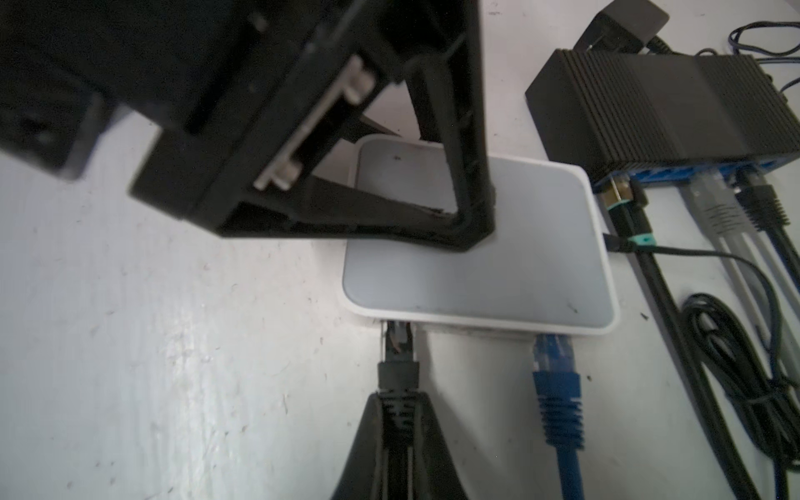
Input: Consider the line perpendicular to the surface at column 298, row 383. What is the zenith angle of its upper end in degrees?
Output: 0 deg
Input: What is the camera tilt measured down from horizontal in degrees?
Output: 66 deg
